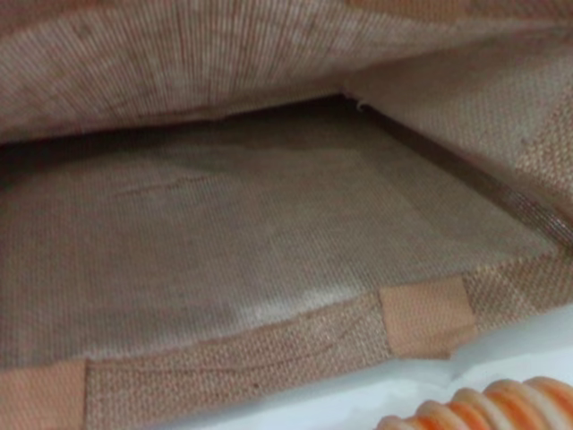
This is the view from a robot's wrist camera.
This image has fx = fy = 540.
[request] If I'm looking through this camera, how far away is the spot at pixel x=88, y=142?
[reply] The distance between the lens and the spot at pixel x=88, y=142 is 298 millimeters.
[request] Given the spot at pixel x=30, y=356 and the spot at pixel x=81, y=248, return the one closer to the camera.
[reply] Of the two, the spot at pixel x=30, y=356 and the spot at pixel x=81, y=248, the one nearest the camera is the spot at pixel x=30, y=356.
[request] Looking at this photo, what's the depth of the spot at pixel x=398, y=125?
[reply] Relative to the camera, the spot at pixel x=398, y=125 sits at a depth of 312 millimeters.
[request] What distance is the spot at pixel x=203, y=291 from the camera at?
[reply] The scene depth at the spot at pixel x=203, y=291 is 231 millimeters.
[request] Depth to the spot at pixel x=75, y=382, please.
[reply] The distance from the camera to the spot at pixel x=75, y=382 comes out to 196 millimeters.
[request] What's the distance between the spot at pixel x=398, y=125 and the spot at pixel x=50, y=151?
[reply] The segment joining the spot at pixel x=398, y=125 and the spot at pixel x=50, y=151 has a length of 191 millimeters.
